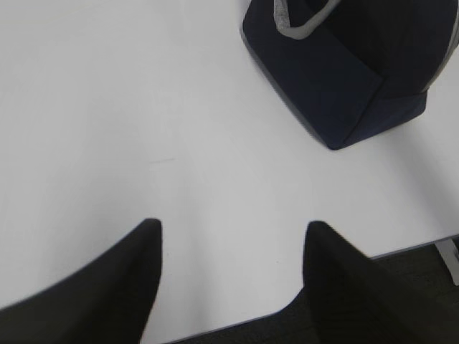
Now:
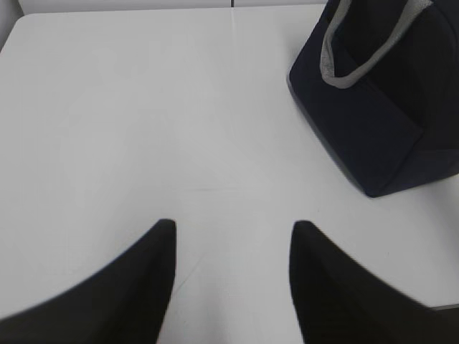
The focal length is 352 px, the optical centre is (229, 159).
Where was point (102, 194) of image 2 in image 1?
[52, 177]
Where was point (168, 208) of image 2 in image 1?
[127, 185]
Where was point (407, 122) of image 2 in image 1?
[366, 72]
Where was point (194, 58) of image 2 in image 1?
[137, 13]
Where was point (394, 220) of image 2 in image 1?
[356, 171]
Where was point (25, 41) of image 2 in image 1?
out of view
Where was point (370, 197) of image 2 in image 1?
[332, 150]
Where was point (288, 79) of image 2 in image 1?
[242, 29]
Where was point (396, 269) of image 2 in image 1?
[360, 219]
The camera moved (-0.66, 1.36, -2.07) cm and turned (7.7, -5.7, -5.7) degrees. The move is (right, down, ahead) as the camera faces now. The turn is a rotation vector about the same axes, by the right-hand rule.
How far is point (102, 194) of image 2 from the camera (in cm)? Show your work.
Same point in image 1: (52, 177)
Lens distortion: small
Corrected for the turn = (52, 177) rotated by (-7.7, 5.7, 5.7) degrees = (89, 208)
Parallax in y = 208 - 194 = 14 px
Pixels from centre = 208 - 159 = 49 px
Depth = (focal length · move down - pixels from centre · move ahead) / parallax = (352 · 1.36 - 49 · (-2.07)) / 14 = (478.72 - (-101.43)) / 14 = 580.15 / 14 = 41.4 cm
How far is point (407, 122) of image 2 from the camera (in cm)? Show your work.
Same point in image 1: (366, 72)
Lens distortion: small
Corrected for the turn = (366, 72) rotated by (-7.7, 5.7, 5.7) degrees = (410, 134)
Parallax in y = 134 - 122 = 12 px
Pixels from centre = 134 - 159 = -25 px
Depth = (focal length · move down - pixels from centre · move ahead) / parallax = (352 · 1.36 - (-25) · (-2.07)) / 12 = (478.72 - 51.75) / 12 = 426.97 / 12 = 35.6 cm
